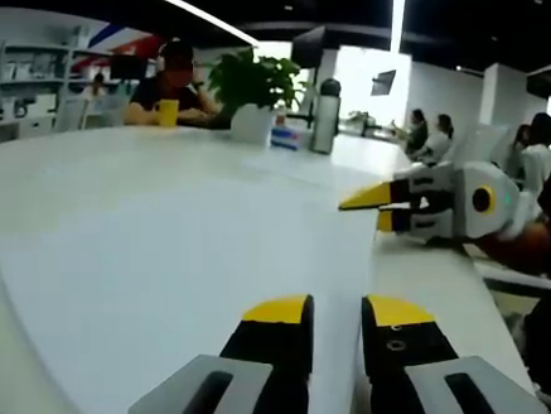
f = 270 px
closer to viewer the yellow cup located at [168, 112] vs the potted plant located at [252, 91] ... The potted plant.
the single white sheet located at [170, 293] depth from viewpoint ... 0.151 m.
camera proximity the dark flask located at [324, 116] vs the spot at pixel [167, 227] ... The spot at pixel [167, 227].
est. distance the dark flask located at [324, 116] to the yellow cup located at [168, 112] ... 0.706 m.
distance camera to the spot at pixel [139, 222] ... 0.229 m.
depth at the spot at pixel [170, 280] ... 0.161 m.
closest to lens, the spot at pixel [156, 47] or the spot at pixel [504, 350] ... The spot at pixel [504, 350].
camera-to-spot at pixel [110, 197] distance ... 0.274 m.
